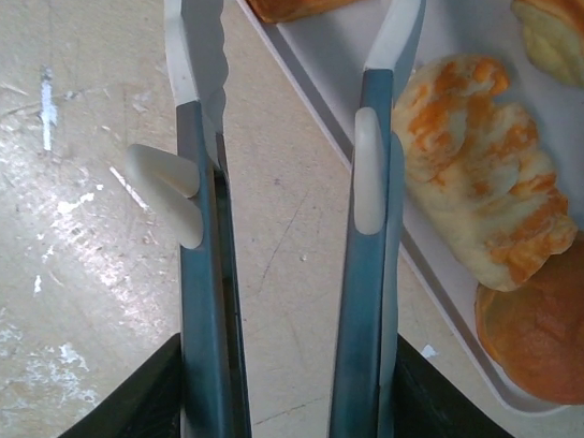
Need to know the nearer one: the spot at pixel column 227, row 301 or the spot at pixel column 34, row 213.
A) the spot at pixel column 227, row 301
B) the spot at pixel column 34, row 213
A
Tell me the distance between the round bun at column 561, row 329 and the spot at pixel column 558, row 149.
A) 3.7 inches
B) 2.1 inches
A
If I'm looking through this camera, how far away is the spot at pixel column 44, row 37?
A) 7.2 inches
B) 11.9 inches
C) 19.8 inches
A
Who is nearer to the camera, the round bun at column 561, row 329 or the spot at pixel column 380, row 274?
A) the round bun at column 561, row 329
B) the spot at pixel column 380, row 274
B
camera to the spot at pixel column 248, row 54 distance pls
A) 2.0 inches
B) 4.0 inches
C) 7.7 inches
C
